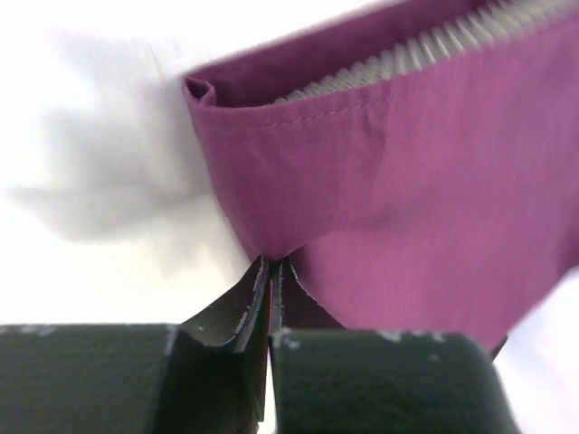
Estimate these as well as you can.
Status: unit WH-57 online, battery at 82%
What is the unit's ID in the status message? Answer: WH-57
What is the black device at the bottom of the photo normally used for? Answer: Gripping and holding objects
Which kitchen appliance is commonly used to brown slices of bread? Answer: A toaster
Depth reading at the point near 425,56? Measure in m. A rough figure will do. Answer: 0.18 m.
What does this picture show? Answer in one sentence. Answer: A black two-fingered gripper is at a purple piece of fabric with a stitched edge, against a blurry white background.
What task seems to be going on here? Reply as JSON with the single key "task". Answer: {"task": "grasping or handling a purple fabric item"}
